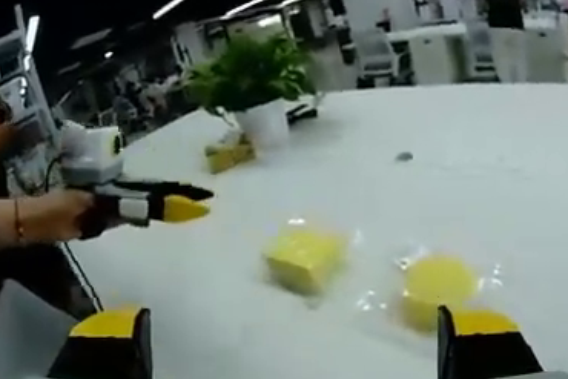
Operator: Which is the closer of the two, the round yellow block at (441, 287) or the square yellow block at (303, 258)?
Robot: The round yellow block
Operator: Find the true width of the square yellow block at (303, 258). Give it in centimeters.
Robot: 9.4 centimeters
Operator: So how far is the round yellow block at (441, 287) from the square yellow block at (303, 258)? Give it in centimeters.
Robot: 17.4 centimeters
